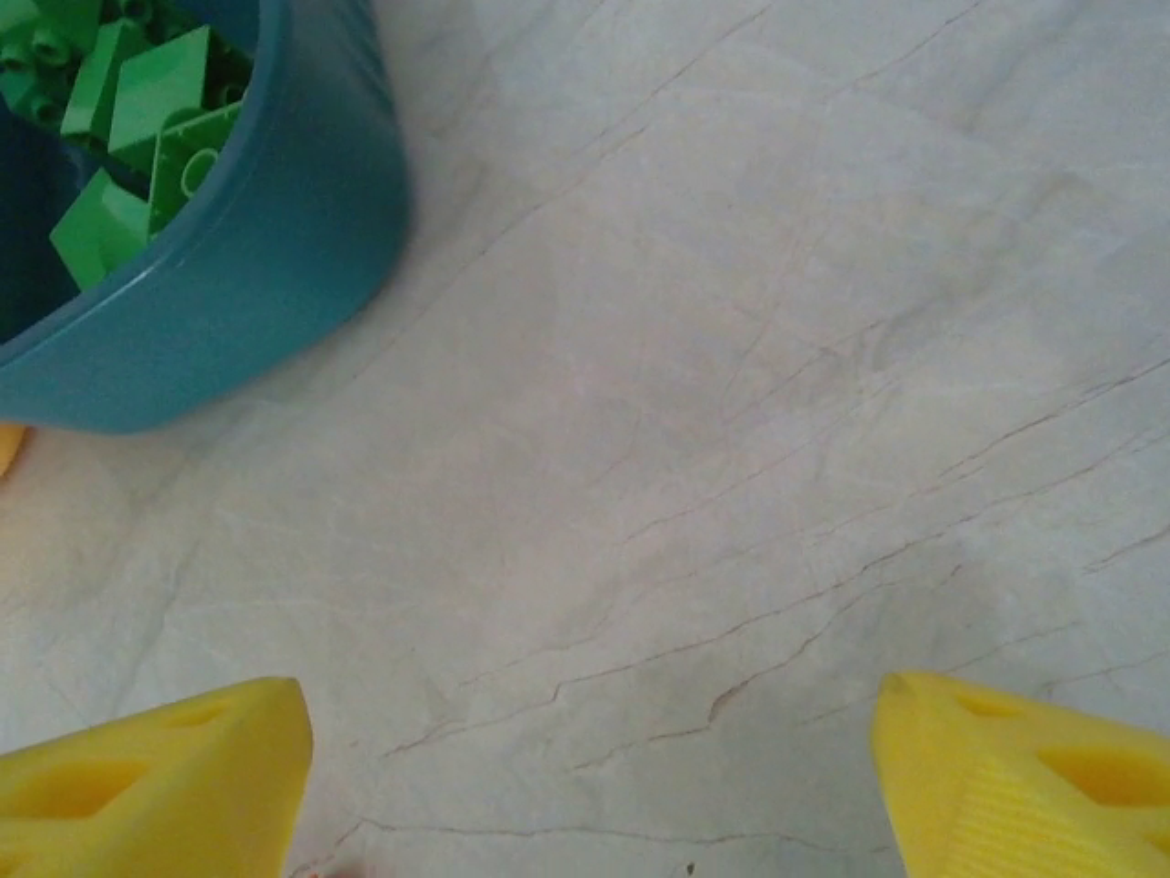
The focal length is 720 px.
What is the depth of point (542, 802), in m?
0.16
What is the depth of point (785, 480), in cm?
15.0
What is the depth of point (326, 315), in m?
0.19
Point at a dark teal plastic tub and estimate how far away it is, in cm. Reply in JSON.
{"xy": [289, 236], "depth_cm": 16.2}
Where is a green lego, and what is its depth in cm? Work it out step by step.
Position in the image: (185, 156)
Edges: (148, 227), (206, 113)
Apparent size = sqrt((206 - 148)**2 + (227 - 113)**2) = 128 px
Physical size ~ 3.3 cm
Depth = focal length * physical size / apparent size = 720 * 3.3 / 128 = 18.6 cm
